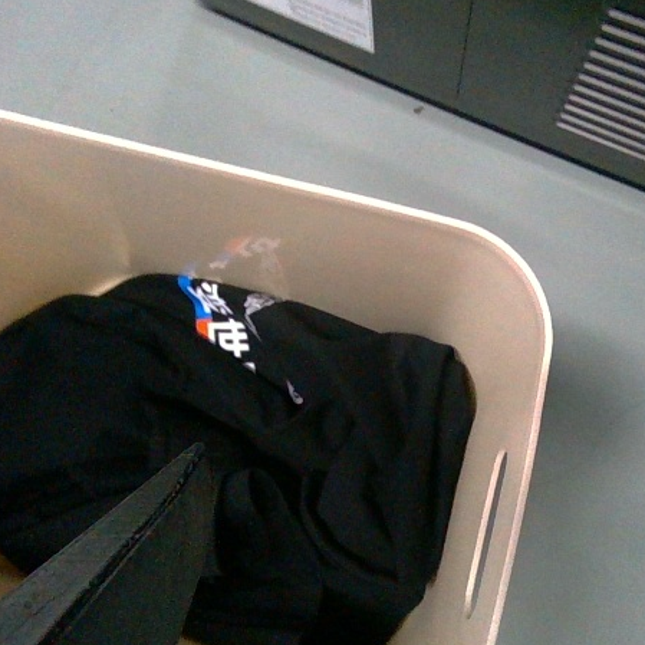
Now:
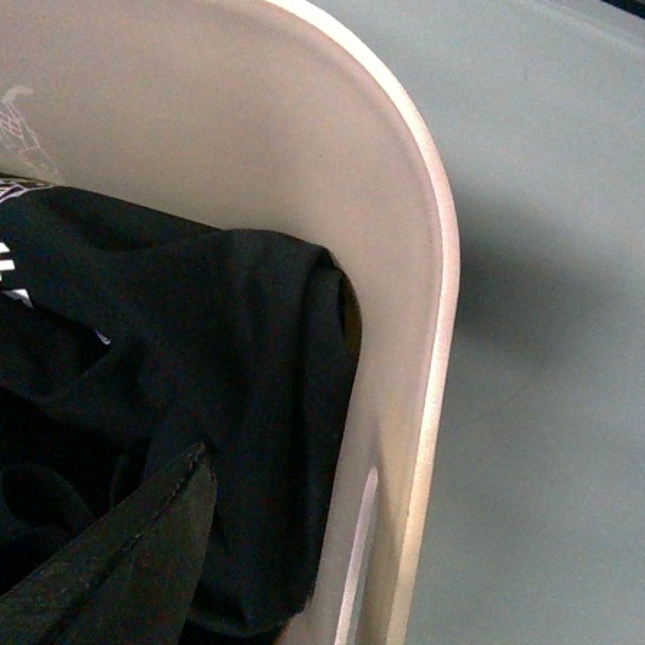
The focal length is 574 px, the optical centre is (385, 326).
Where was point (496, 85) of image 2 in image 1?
[565, 247]
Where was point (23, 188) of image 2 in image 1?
[271, 300]
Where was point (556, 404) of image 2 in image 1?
[610, 474]
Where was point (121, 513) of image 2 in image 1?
on the gripper
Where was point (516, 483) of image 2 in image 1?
[579, 532]
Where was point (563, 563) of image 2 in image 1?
[617, 601]
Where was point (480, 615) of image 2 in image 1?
[551, 636]
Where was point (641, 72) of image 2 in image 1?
out of view
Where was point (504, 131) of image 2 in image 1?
[571, 277]
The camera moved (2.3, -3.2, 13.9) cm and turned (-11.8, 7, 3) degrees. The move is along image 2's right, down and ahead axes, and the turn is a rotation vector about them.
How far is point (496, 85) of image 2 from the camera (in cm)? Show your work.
In image 1: (565, 247)
Lens distortion: small
Without the rotation = (565, 247) rotated by (11.8, -7, -3) degrees = (490, 118)
Parallax in y = 118 − 85 = 33 px
Pixels from centre = 118 − 326 = -208 px
Depth = (focal length × move down − pixels from centre × move ahead) ÷ parallax = (574 × (-3.2) − (-208) × 13.9) ÷ 33 = (-1836.8 − (-2891.2)) ÷ 33 = 1054.4 ÷ 33 = 32.0 cm
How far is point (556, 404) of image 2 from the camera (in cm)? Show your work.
In image 1: (610, 474)
Lens distortion: small
Without the rotation = (610, 474) rotated by (11.8, -7, -3) degrees = (531, 340)
Parallax in y = 340 − 404 = -64 px
Pixels from centre = 340 − 326 = 14 px
Depth = (focal length × move down − pixels from centre × move ahead) ÷ parallax = (574 × (-3.2) − 14 × 13.9) ÷ (-64) = (-1836.8 − 194.6) ÷ (-64) = -2031.4 ÷ (-64) = 31.7 cm
